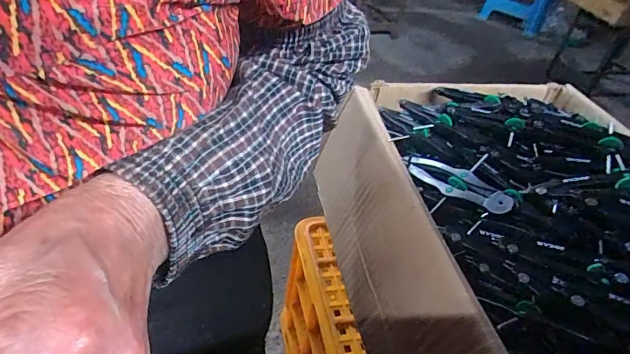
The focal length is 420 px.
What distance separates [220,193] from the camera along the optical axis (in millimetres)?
214

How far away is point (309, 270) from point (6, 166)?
0.429m

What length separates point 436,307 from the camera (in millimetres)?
278

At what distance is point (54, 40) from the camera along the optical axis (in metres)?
0.145

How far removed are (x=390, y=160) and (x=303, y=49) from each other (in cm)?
12.6

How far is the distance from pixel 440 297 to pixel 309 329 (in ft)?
1.048

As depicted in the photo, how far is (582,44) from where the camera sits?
7.962 feet

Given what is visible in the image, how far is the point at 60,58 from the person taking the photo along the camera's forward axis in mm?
150

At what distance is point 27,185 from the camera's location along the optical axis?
0.551 feet

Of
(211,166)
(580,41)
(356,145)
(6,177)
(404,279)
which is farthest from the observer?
(580,41)

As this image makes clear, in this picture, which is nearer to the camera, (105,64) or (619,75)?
(105,64)

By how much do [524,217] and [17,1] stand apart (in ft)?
1.029

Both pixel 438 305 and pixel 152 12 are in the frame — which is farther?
pixel 438 305

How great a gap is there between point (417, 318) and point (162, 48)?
23.5 centimetres

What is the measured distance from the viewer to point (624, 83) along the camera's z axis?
6.363 ft

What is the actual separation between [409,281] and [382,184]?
0.301 feet

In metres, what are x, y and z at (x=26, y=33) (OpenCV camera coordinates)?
(-0.096, -0.048, 0.140)

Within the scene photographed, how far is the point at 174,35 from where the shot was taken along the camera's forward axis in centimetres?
17.8

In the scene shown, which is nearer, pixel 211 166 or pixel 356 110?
pixel 211 166

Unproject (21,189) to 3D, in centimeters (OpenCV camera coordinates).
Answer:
(-11.7, 0.5, 16.7)

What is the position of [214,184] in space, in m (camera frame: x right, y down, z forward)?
(-0.050, 0.004, 0.211)

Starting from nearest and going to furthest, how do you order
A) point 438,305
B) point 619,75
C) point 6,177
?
point 6,177, point 438,305, point 619,75

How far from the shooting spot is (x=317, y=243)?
1.963 feet
